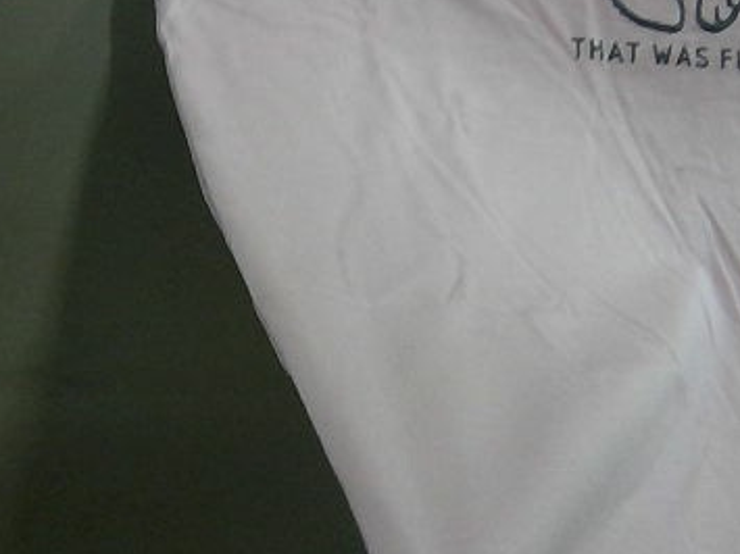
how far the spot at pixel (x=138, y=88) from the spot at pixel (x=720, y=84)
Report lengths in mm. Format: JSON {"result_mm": 264}
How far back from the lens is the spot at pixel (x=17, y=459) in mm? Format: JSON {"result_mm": 403}
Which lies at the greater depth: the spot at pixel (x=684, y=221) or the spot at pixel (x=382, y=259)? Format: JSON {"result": "spot at pixel (x=684, y=221)"}
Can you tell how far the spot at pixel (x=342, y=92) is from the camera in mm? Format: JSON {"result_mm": 397}
